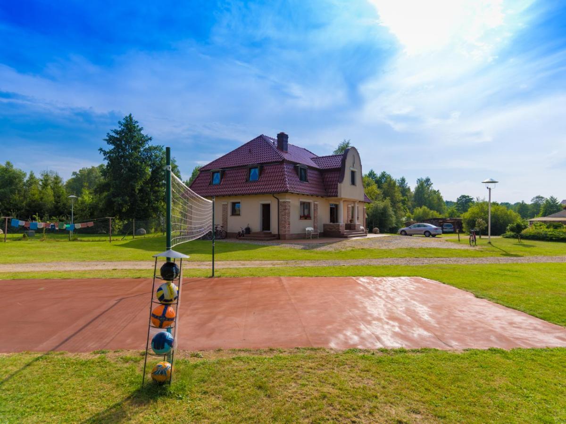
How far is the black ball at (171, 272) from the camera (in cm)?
378.5
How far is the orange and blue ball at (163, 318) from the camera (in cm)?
362.9
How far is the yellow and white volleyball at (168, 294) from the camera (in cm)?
364.6
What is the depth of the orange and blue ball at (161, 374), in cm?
343.0
